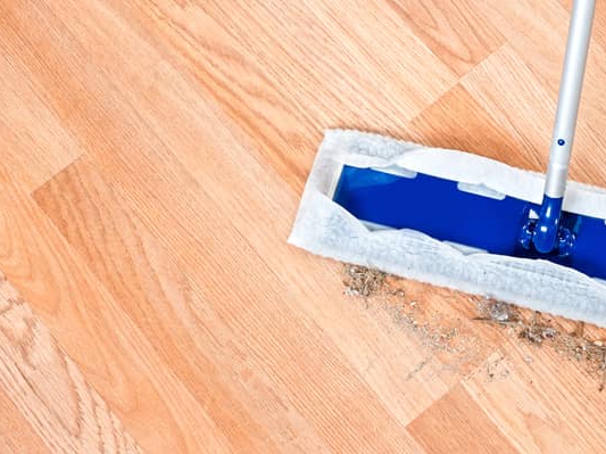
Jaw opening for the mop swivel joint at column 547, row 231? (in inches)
Best guess: 2.1 inches.
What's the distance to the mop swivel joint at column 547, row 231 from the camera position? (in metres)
Roughly 1.381 metres from the viewpoint.
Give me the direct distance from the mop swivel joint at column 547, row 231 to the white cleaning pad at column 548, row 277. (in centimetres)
Looks like 4.2 centimetres.
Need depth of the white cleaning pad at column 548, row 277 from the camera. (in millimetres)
Depth: 1390 millimetres.
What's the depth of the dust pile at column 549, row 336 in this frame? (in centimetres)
It's 141.9 centimetres away.
